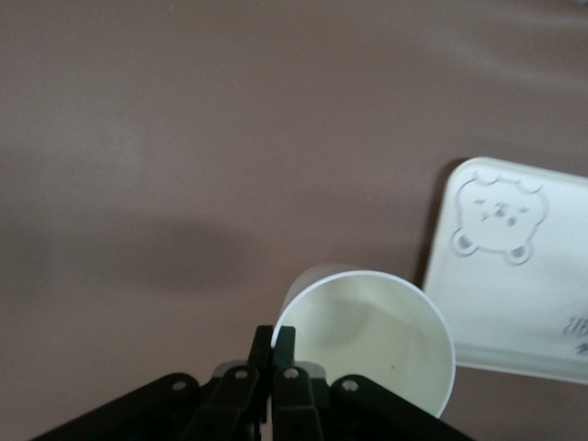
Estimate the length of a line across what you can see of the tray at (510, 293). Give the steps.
Physical size: about 22.4 cm
Edge pixels: (499, 370), (530, 166)
Size in pixels = sqrt((530 - 499)^2 + (370 - 166)^2) = 206 px
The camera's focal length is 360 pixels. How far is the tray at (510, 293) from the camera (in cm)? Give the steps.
Depth = focal length * physical size / size in pixels = 360 * 22.4 / 206 = 39.1 cm
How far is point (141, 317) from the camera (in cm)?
36.5
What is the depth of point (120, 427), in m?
0.094
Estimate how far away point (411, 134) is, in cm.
36.2
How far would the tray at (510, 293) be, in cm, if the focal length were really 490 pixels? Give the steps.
Depth = focal length * physical size / size in pixels = 490 * 22.4 / 206 = 53.3 cm
